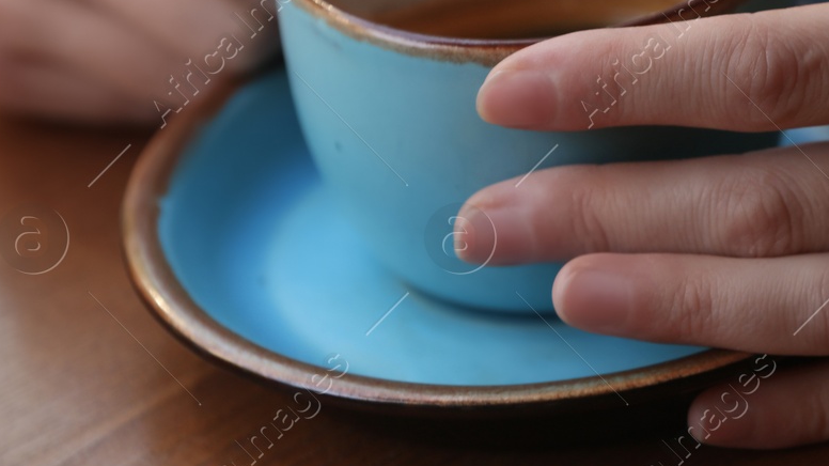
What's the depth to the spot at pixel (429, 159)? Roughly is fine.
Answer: about 31 cm
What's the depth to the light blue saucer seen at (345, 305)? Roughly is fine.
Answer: about 34 cm
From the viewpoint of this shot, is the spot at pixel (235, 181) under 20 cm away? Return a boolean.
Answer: false
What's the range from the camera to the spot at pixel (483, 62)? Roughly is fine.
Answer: about 30 cm
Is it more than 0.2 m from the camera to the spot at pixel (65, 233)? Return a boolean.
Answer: true
